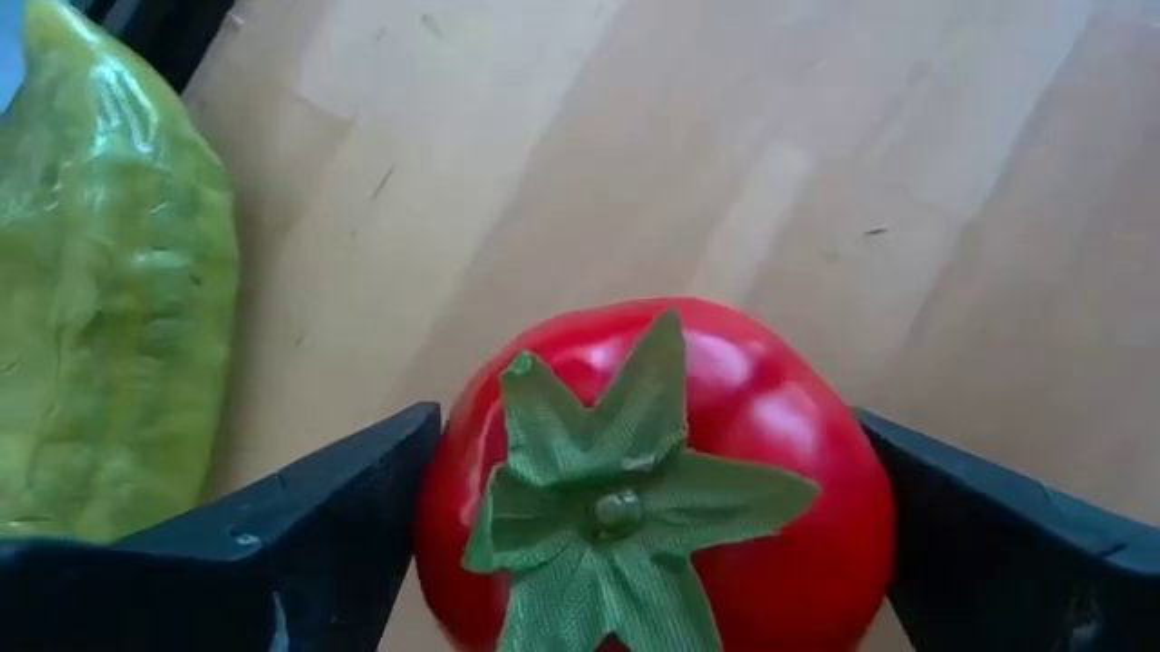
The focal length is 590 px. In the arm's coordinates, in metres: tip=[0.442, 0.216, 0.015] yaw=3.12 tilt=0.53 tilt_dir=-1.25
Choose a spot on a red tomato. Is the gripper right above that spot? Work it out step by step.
Red tomato: at (655, 480)
Spot straight below the gripper: (639, 433)
Offset right in the image ~ 0.006 m
Offset up in the image ~ -0.005 m
Image right, in the arm's axes = (cos(yaw), sin(yaw)) = (cos(3.12), sin(3.12)) = (-1.000, 0.022)
Image up, in the arm's axes = (-sin(yaw), cos(yaw)) = (-0.022, -1.000)
Move = offset right * image right + offset up * image up = 0.006 * (-1.000, 0.022) + (-0.005) * (-0.022, -1.000) = (-0.006, 0.005) m
Goal = tip + move = (0.442, 0.216) + (-0.006, 0.005) = (0.436, 0.221) m
Length of the move = sqrt((-0.006)**2 + 0.005**2) = 0.008 m
Lined up (within 0.02 m)? 0.008 < 0.02, so yes
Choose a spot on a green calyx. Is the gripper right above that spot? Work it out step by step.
Green calyx: at (617, 498)
Spot straight below the gripper: (639, 433)
Offset right in the image ~ 0.001 m
Offset up in the image ~ -0.007 m
Image right, in the arm's axes = (cos(yaw), sin(yaw)) = (cos(3.12), sin(3.12)) = (-1.000, 0.022)
Image up, in the arm's axes = (-sin(yaw), cos(yaw)) = (-0.022, -1.000)
Move = offset right * image right + offset up * image up = 0.001 * (-1.000, 0.022) + (-0.007) * (-0.022, -1.000) = (-0.001, 0.007) m
Goal = tip + move = (0.442, 0.216) + (-0.001, 0.007) = (0.441, 0.223) m
Length of the move = sqrt((-0.001)**2 + 0.007**2) = 0.007 m
Lined up (within 0.02 m)? 0.007 < 0.02, so yes
